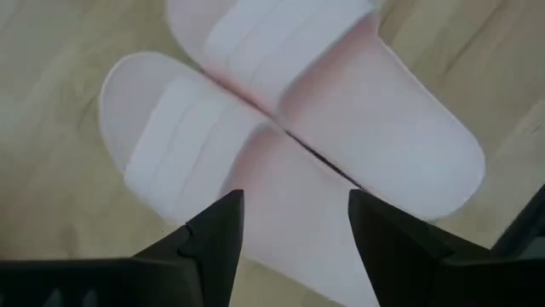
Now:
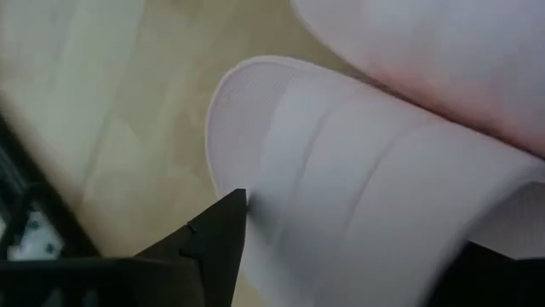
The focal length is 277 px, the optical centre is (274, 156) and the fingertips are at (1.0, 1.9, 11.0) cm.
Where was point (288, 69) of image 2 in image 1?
[161, 64]
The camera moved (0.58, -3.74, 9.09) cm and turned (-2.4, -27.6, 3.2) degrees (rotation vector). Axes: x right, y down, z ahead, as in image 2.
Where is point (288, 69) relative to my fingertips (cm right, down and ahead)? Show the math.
Match in image 1: (161, 64)
Lens distortion: small, but the parallax is too slight for a reliable depth
Estimated depth ~ 12.4 cm
Right of the camera = (x - centre x) * depth / focal length = (288 - 274) * 12.4 / 277 = 0.6 cm
Down from the camera = (y - centre y) * depth / focal length = (69 - 156) * 12.4 / 277 = -3.9 cm
From the fingertips = (right, down, depth) - fingertips = (0.6, -3.9, 12.4) - (1.0, 1.9, 11.0) = (-0.4, -5.8, 1.4) cm
Would closing now pinch that exact spot? no
